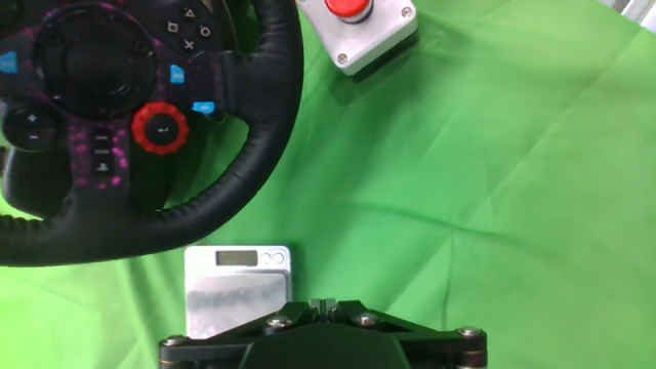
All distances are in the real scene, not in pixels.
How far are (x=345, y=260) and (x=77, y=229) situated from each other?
0.219 metres

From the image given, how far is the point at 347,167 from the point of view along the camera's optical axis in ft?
1.380

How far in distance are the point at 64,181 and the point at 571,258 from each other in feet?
1.305

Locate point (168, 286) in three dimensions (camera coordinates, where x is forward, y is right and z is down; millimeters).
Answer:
(457, -160, 104)

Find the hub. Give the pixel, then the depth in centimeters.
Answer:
(92, 71), 29.1 centimeters

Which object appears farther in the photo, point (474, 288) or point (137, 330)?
point (137, 330)

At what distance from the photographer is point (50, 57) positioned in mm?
279

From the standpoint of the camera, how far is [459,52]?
1.301ft

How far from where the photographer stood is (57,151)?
0.329 m

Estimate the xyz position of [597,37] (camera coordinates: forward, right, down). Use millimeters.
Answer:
(373, 213, -115)

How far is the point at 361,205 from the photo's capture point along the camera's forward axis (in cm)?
41.8

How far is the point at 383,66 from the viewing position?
16.19 inches

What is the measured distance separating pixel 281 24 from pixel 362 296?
24.2 cm

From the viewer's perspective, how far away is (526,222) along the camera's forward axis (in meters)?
0.386

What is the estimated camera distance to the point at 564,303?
14.97 inches

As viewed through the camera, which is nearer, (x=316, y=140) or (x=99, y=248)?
(x=99, y=248)

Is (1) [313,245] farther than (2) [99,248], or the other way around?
(1) [313,245]
